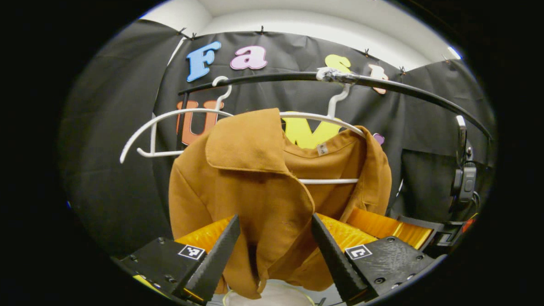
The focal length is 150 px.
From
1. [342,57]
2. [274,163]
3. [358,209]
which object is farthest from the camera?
[342,57]

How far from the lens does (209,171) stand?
14.5 centimetres

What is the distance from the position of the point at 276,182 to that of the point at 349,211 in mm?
122

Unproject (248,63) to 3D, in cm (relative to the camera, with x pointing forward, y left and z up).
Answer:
(68.6, 14.3, 58.9)

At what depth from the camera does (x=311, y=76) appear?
17.5cm

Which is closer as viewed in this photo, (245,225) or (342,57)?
(245,225)

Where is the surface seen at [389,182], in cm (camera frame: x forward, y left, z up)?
(18.1, -19.6, -5.7)

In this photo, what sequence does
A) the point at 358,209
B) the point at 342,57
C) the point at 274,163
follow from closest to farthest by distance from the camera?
the point at 274,163 → the point at 358,209 → the point at 342,57

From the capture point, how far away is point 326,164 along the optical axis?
17.7 centimetres

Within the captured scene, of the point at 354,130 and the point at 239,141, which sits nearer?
the point at 239,141

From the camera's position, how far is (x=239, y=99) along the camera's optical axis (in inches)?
28.08

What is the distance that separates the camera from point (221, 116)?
70.4 centimetres

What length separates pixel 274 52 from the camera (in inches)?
26.45

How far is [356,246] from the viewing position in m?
0.064

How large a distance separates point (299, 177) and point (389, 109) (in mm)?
872

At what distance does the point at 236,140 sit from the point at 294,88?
27.08 inches

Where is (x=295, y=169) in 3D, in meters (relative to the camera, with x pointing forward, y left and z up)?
(0.173, -0.029, -0.023)

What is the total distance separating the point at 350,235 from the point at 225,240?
96 millimetres

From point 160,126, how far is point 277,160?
0.894 metres

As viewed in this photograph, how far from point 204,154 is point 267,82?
70.1cm

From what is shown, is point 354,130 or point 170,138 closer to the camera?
point 354,130

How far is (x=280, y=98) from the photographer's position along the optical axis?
698 millimetres

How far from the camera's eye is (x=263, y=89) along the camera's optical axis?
27.51 inches
